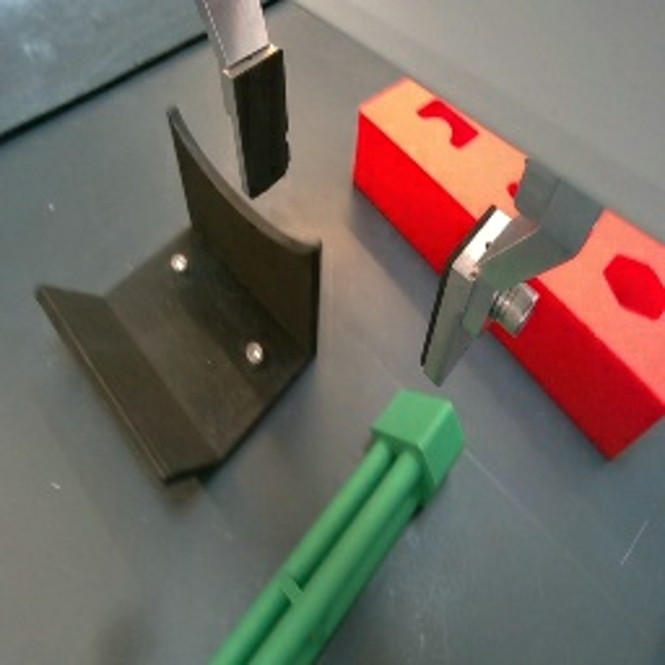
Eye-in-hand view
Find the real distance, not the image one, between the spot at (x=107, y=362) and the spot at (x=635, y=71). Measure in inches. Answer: roughly 8.9 inches
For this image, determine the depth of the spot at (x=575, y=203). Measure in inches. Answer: roughly 3.3 inches
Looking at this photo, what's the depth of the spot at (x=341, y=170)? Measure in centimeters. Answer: roughly 33.6 centimeters
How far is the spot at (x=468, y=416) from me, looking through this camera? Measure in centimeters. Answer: roughly 24.2 centimeters
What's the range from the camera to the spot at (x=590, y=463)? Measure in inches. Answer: roughly 9.2 inches
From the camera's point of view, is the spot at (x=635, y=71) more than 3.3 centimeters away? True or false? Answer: true
